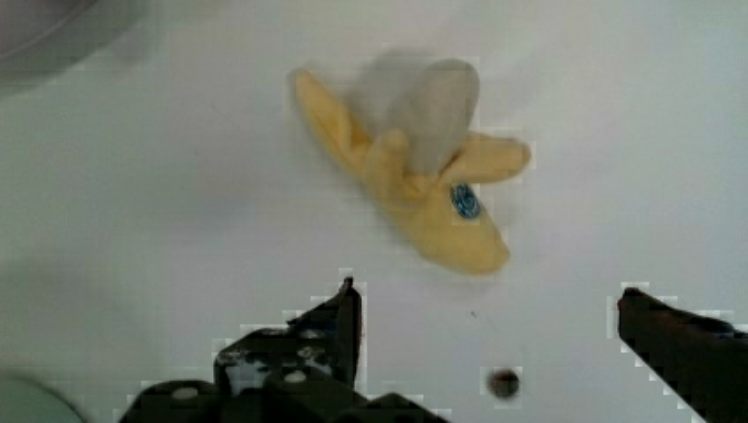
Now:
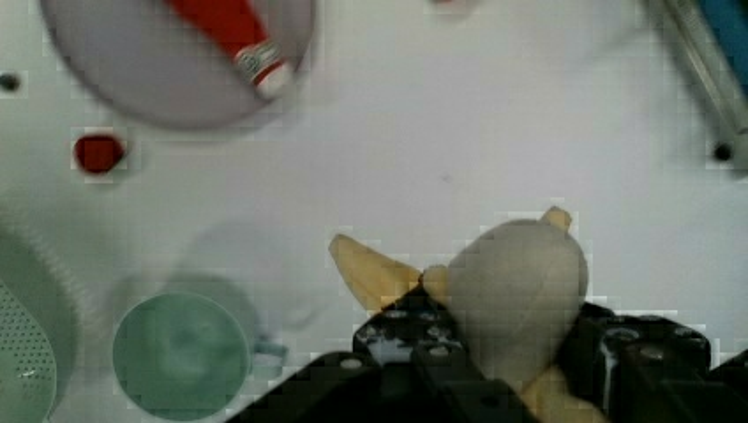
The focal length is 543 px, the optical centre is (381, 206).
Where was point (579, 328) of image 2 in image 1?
on the gripper
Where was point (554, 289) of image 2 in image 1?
moved
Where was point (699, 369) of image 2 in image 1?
on the gripper
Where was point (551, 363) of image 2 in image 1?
moved
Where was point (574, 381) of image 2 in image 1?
on the gripper
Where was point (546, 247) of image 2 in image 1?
moved
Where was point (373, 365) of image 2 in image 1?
on the gripper
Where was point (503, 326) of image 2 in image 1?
moved
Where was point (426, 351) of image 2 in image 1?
on the gripper
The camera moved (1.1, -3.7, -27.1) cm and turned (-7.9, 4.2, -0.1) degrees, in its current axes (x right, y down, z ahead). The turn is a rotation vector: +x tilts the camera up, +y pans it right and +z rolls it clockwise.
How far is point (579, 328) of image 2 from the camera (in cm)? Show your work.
Match in image 1: it moves with the camera, so can't triangulate
Estimated depth ≈ 14.0 cm
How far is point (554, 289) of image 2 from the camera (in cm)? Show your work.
Match in image 1: it moved, so can't triangulate
Estimated depth ≈ 13.9 cm
